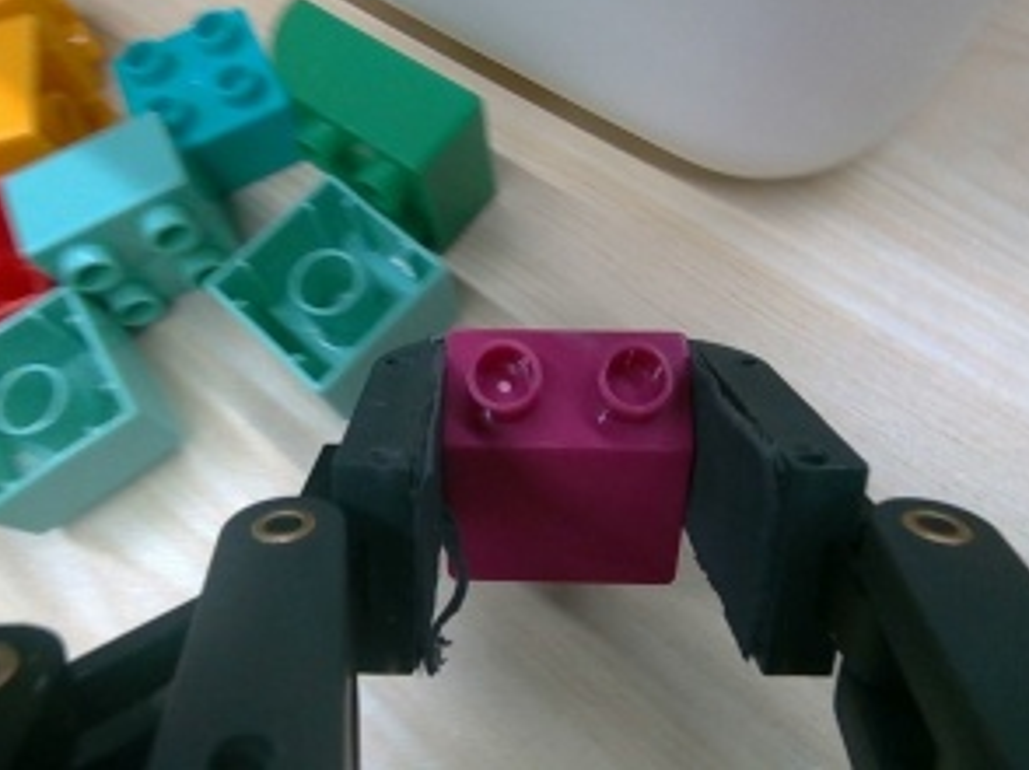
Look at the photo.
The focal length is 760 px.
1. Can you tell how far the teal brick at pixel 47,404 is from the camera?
About 0.140m.
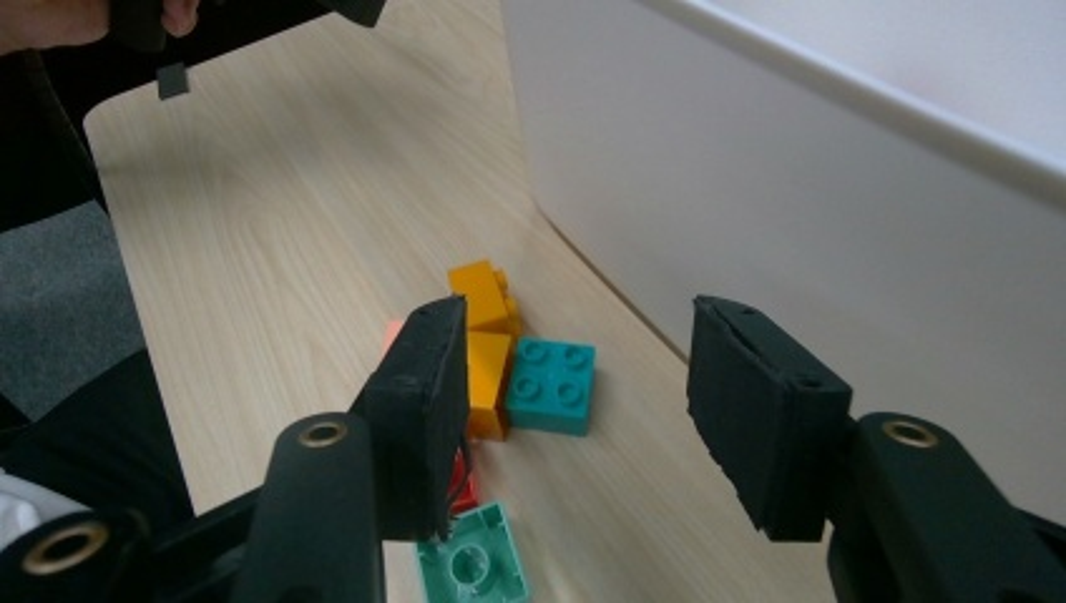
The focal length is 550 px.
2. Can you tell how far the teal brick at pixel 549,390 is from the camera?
About 0.208m.
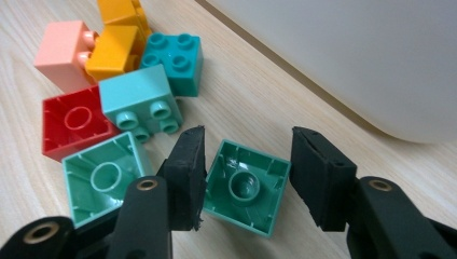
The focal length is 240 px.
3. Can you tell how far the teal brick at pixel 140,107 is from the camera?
About 0.106m.
